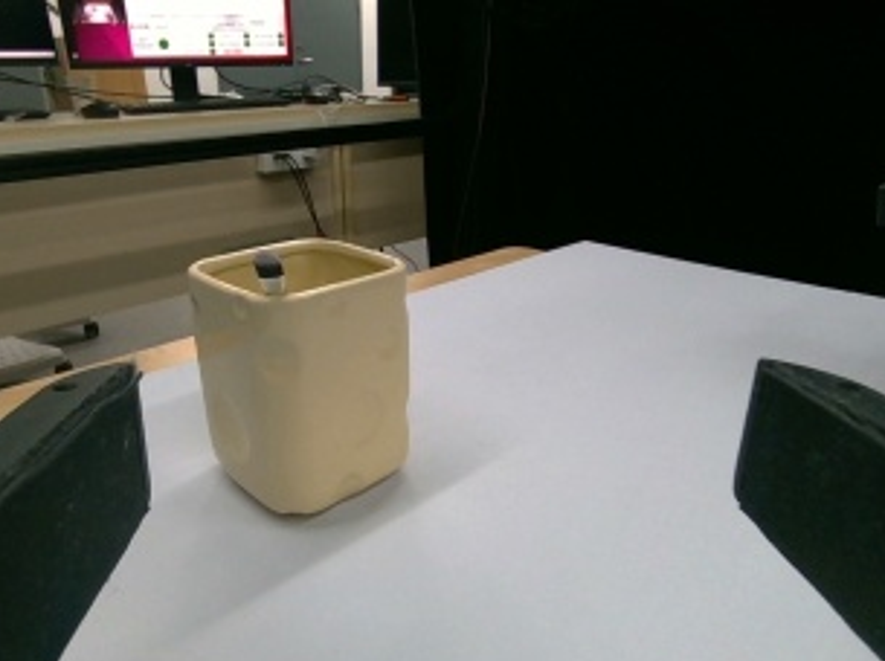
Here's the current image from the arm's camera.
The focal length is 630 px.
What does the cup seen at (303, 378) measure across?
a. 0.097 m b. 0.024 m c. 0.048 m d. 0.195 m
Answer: a
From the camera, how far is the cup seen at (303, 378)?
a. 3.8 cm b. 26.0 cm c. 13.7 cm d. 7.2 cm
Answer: b
